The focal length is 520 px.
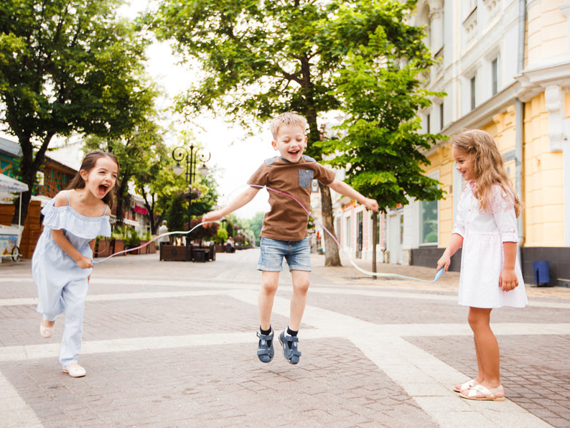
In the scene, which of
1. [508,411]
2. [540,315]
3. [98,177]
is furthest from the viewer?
[540,315]

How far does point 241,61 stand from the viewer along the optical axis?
17069 mm

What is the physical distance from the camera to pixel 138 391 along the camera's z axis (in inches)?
122

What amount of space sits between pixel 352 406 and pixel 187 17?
55.9 ft

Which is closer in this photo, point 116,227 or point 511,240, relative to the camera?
point 511,240

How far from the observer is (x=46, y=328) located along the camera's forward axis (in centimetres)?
372

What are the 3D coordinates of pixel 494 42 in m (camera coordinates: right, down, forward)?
(5.82, -4.78, 14.55)

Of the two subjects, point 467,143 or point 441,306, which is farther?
point 441,306

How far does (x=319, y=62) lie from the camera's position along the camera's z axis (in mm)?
18757

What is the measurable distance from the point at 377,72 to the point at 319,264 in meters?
11.3

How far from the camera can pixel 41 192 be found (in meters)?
28.4

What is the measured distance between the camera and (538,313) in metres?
7.13

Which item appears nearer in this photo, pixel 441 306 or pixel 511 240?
pixel 511 240

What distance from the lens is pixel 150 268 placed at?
16.8 metres

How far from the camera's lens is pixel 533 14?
12373 mm

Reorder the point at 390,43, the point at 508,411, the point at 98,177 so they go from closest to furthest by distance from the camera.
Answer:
the point at 508,411 → the point at 98,177 → the point at 390,43

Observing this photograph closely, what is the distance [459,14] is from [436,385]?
1703 cm

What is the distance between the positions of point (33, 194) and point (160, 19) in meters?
13.0

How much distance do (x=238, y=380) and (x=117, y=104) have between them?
17.9 m

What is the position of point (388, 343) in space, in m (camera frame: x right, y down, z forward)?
(0.91, 1.14, 4.60)

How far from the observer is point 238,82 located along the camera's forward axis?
1871 centimetres

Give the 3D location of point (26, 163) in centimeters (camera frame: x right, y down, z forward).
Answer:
(-973, -191, 1972)

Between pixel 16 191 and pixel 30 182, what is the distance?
1999 mm
